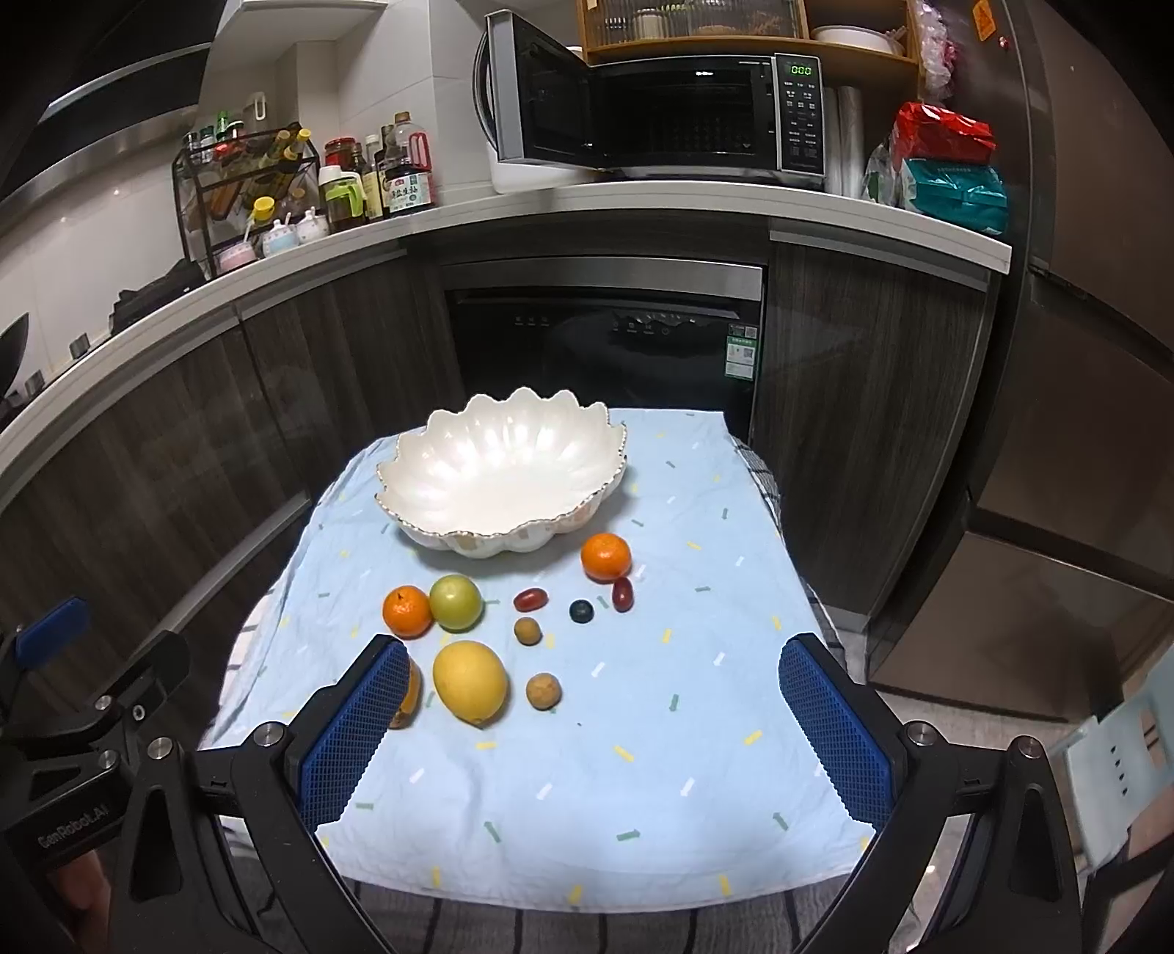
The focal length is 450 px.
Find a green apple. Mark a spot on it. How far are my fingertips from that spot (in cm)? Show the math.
Where the fingertips would meet: at (597, 629), depth ≈ 12.9 cm
Green apple: at (454, 597), depth ≈ 36.4 cm
Ahead = object depth - fingertip depth = 36.4 - 12.9 = 23.5 cm
Right of the fingertips ≈ -11.8 cm
Down from the fingertips ≈ 4.2 cm
Straight-line distance = √(ahead² + right² + down²) = √(23.5² + (-11.8)² + 4.2²) = 26.6 cm
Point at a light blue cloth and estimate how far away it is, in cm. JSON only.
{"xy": [674, 740], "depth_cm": 28.5}
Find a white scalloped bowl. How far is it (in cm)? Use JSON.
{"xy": [515, 472], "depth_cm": 55.8}
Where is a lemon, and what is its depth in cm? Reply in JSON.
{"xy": [470, 680], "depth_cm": 29.0}
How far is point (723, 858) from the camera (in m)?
0.211
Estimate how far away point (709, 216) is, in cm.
50.2
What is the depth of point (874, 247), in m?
0.420
